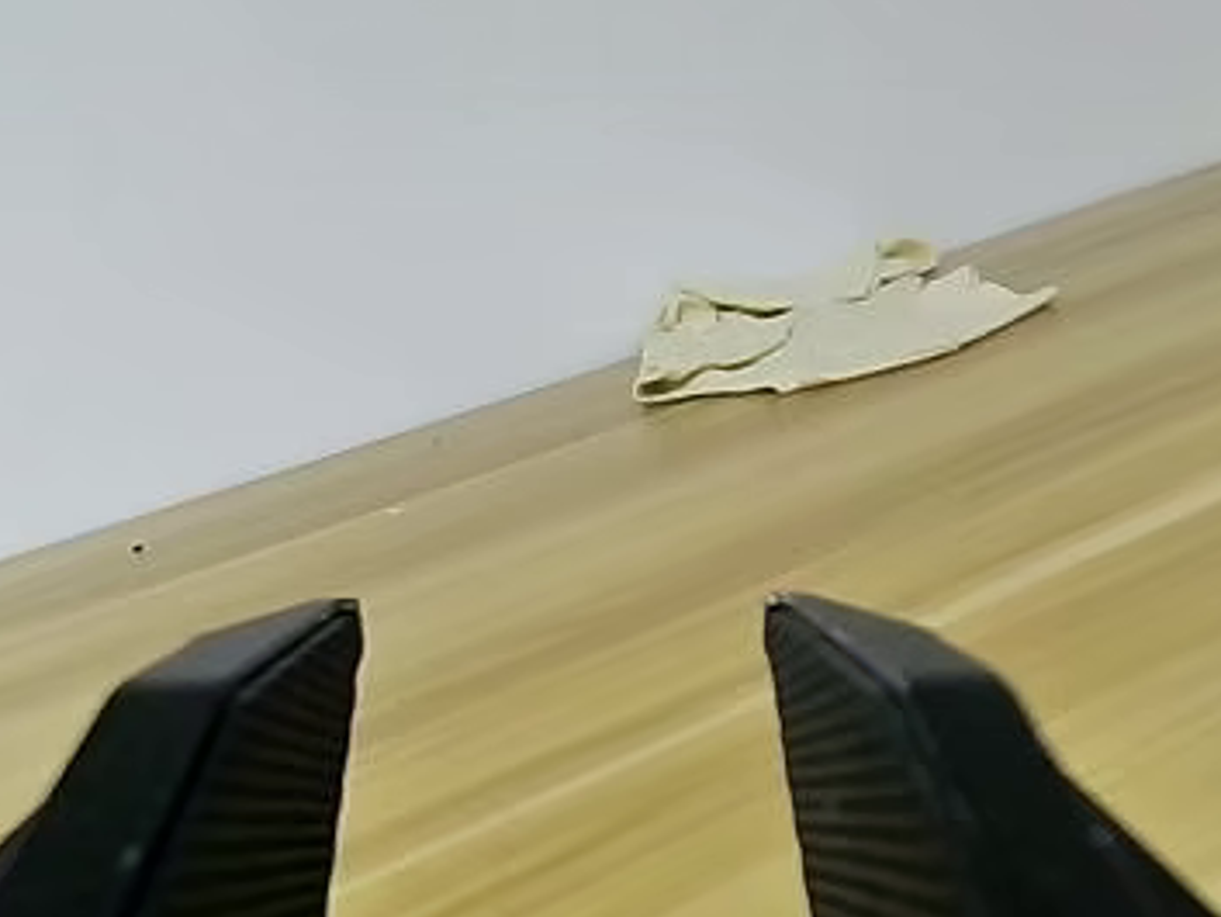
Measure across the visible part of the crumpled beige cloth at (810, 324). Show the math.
True size ≈ 21.5 cm
Edges: (638, 365), (995, 282)
Size in pixels = √((995 − 638)² + (365 − 282)²) = 367 px
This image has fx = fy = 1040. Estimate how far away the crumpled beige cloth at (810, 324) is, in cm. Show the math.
Distance = focal length × true size / size in pixels = 1040 × 21.5 / 367 = 60.9 cm
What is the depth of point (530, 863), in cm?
24.2
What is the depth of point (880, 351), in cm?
57.1
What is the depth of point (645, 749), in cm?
27.8
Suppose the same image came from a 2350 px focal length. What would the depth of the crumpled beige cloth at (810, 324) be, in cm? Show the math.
Distance = focal length × true size / size in pixels = 2350 × 21.5 / 367 = 137.7 cm
